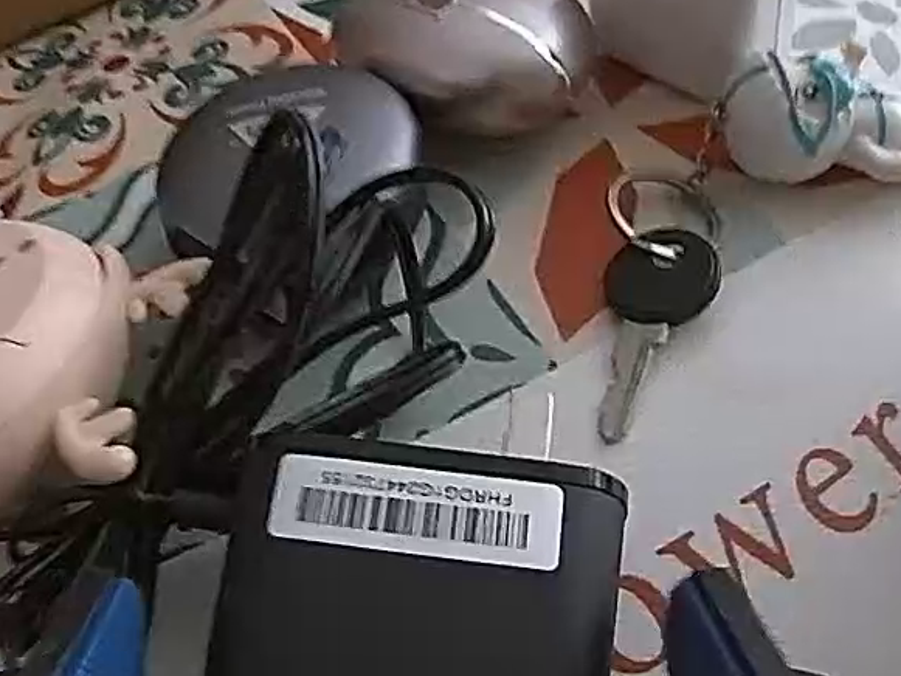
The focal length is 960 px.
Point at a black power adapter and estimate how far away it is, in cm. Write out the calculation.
Pixel: (422, 622)
Endpoints: (221, 574), (613, 643)
Span in pixels = √((613 − 221)² + (643 − 574)²) = 398 px
Physical span ≈ 5.1 cm
Distance = focal length × physical span ÷ span in pixels = 960 × 5.1 ÷ 398 = 12.3 cm
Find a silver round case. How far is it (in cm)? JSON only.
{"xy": [469, 41], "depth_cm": 18.8}
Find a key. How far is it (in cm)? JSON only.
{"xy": [655, 296], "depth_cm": 17.1}
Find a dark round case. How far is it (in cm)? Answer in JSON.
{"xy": [214, 154], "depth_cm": 17.8}
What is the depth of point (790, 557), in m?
0.143
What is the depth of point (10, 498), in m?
0.140
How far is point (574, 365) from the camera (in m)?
0.171
